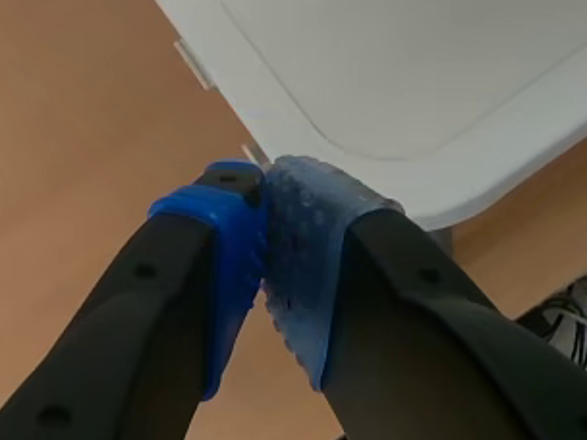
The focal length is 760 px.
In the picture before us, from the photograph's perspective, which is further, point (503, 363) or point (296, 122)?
point (296, 122)

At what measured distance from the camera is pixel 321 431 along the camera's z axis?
19.77 inches

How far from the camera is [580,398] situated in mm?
71

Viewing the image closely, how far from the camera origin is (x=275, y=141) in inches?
11.82

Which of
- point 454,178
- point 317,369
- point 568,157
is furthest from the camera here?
point 568,157

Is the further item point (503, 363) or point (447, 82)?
point (447, 82)

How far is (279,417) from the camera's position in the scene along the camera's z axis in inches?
20.02

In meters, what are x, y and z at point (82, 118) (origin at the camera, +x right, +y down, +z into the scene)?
(-0.165, -0.079, 0.575)

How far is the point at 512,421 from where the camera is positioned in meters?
0.069

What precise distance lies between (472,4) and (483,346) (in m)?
0.247

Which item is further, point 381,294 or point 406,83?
point 406,83

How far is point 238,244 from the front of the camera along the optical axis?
10.6 centimetres

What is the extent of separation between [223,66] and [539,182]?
0.853 ft

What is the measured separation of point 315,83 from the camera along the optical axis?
0.303m

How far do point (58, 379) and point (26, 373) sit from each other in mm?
517

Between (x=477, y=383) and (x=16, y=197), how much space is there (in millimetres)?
556

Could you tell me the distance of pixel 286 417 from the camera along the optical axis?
0.508m

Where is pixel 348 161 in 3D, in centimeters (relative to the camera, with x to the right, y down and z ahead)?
(2.0, -2.3, 29.3)

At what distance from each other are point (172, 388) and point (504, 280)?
429mm

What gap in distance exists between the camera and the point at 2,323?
0.557 metres

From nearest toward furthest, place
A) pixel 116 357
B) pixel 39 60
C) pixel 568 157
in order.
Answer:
pixel 116 357 < pixel 568 157 < pixel 39 60

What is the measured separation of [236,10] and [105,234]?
0.280 m

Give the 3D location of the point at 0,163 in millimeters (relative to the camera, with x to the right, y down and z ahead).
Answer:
(-234, -45, 585)
